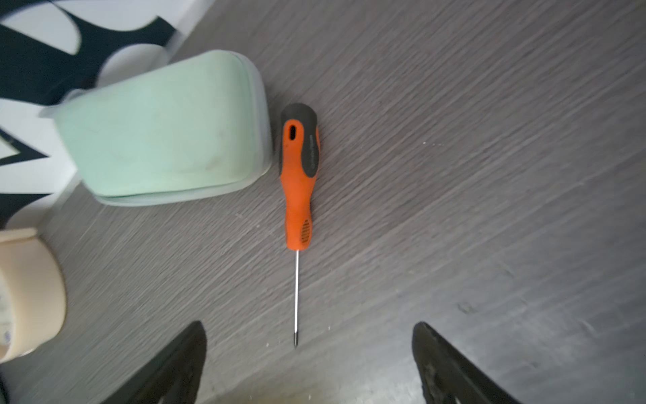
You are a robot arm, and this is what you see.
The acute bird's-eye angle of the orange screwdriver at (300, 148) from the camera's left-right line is 89°.
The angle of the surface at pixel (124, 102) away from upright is 87°.
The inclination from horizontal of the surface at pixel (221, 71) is 32°.
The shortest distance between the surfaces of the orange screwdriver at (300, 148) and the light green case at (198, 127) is 1 centimetre.
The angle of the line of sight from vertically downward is 17°.
